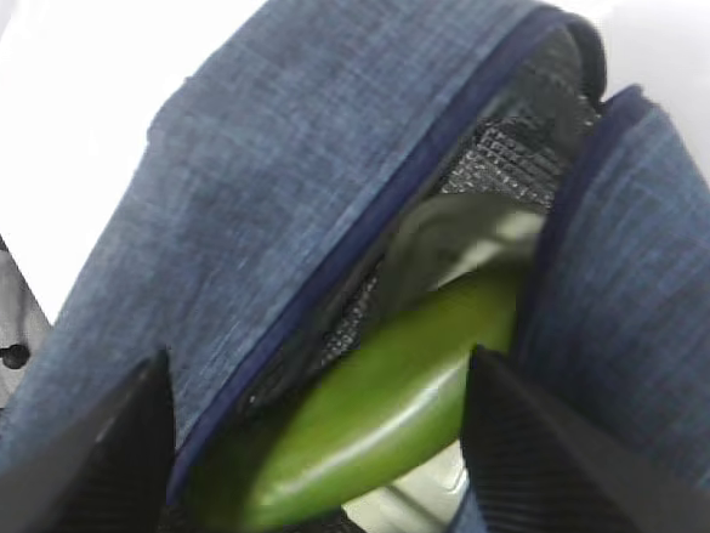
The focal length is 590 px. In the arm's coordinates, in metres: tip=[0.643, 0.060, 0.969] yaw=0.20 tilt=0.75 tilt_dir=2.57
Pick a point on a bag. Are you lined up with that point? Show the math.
Bag: at (297, 181)
Spot straight below the gripper: (531, 346)
Offset right in the picture: about -0.003 m
Offset up in the picture: about 0.044 m
Picture right, in the arm's axes = (cos(yaw), sin(yaw)) = (cos(0.20), sin(0.20)) = (0.980, 0.199)
Picture up, in the arm's axes = (-sin(yaw), cos(yaw)) = (-0.199, 0.980)
Move = offset right * picture right + offset up * picture up = -0.003 * (0.980, 0.199) + 0.044 * (-0.199, 0.980) = (-0.012, 0.043) m
Target = tip + move = (0.643, 0.060) + (-0.012, 0.043) = (0.631, 0.103) m
Distance to move = sqrt((-0.012)^2 + 0.043^2) = 0.045 m
Lined up (within 0.02 m)? 0.045 >= 0.02, so no
